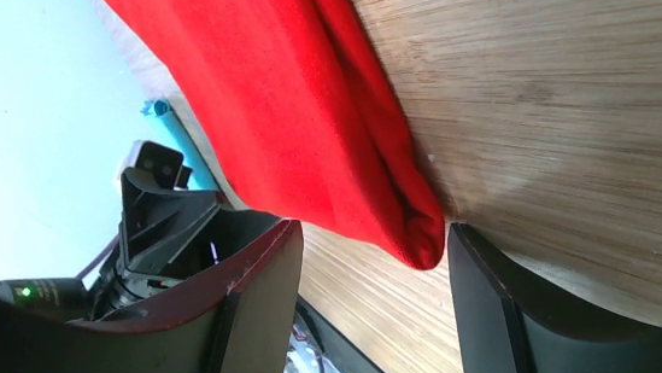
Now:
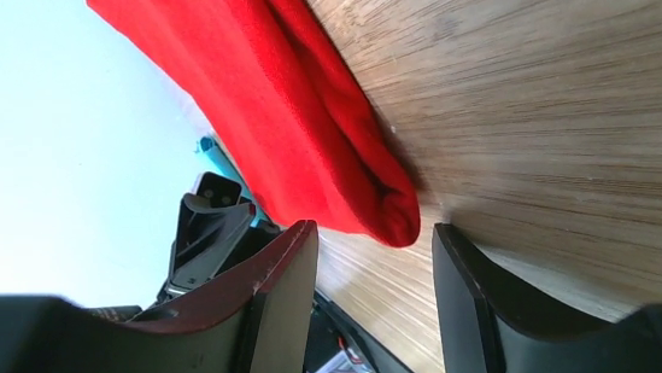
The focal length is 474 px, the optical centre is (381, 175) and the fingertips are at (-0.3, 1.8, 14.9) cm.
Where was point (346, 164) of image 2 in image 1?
[379, 185]
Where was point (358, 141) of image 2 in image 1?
[396, 166]
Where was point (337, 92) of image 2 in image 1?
[381, 116]
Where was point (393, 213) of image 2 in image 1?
[420, 237]
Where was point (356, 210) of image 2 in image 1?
[385, 231]
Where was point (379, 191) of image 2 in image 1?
[405, 212]
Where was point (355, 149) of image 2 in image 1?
[392, 173]
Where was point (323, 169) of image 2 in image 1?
[355, 188]
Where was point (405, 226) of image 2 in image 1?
[432, 251]
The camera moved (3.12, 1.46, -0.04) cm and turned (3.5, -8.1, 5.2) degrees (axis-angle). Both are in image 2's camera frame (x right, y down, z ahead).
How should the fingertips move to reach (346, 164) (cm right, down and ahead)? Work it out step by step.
In image 1: (379, 185)
Lens distortion: small
With the camera's turn undone = (379, 185) rotated by (-3.5, 8.1, -5.2) degrees = (449, 211)
Parallax in x = 449 - 346 = 103 px
Pixels from centre = 449 - 381 = 68 px
Depth = (focal length × move right - pixels from centre × move ahead) / parallax = (474 × 3.12 - 68 × (-0.04)) / 103 = (1478.88 - (-2.72)) / 103 = 1481.6 / 103 = 14.4 cm
Right of the camera = (x - centre x) × depth / focal length = (346 - 381) × 14.4 / 474 = -1.1 cm
Down from the camera = (y - centre y) × depth / focal length = (164 - 175) × 14.4 / 474 = -0.3 cm
Offset = (right, down, depth) - fingertips = (-1.1, -0.3, 14.4) - (-0.3, 1.8, 14.9) = (-0.8, -2.1, -0.5) cm
Would the fingertips close on that exact spot? maybe
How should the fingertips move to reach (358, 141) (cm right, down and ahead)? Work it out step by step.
In image 1: (396, 166)
Lens distortion: small
With the camera's turn undone = (396, 166) rotated by (-3.5, 8.1, -5.2) degrees = (464, 191)
Parallax in x = 464 - 358 = 106 px
Pixels from centre = 464 - 381 = 83 px
Depth = (focal length × move right - pixels from centre × move ahead) / parallax = (474 × 3.12 - 83 × (-0.04)) / 106 = (1478.88 - (-3.32)) / 106 = 1482.2 / 106 = 14.0 cm
Right of the camera = (x - centre x) × depth / focal length = (358 - 381) × 14.0 / 474 = -0.7 cm
Down from the camera = (y - centre y) × depth / focal length = (141 - 175) × 14.0 / 474 = -1.0 cm
Offset = (right, down, depth) - fingertips = (-0.7, -1.0, 14.0) - (-0.3, 1.8, 14.9) = (-0.4, -2.8, -0.9) cm
Would the fingertips close on that exact spot? no
